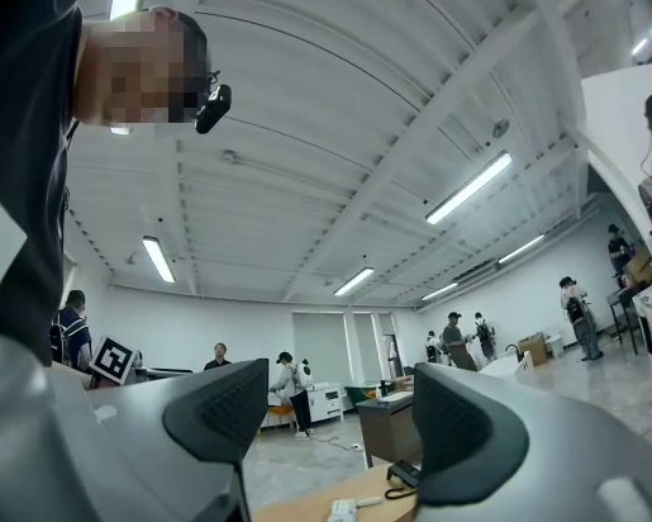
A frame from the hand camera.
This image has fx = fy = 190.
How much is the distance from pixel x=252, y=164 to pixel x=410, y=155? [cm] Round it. 143 cm
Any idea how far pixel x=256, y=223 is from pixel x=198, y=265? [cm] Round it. 156 cm
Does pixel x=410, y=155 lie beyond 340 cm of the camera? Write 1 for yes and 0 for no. 0
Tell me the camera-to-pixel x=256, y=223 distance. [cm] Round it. 236 cm
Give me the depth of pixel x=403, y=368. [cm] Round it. 451 cm
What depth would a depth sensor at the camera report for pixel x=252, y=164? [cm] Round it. 165 cm
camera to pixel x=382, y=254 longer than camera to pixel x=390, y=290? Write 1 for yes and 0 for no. 0
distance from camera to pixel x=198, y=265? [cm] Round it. 300 cm
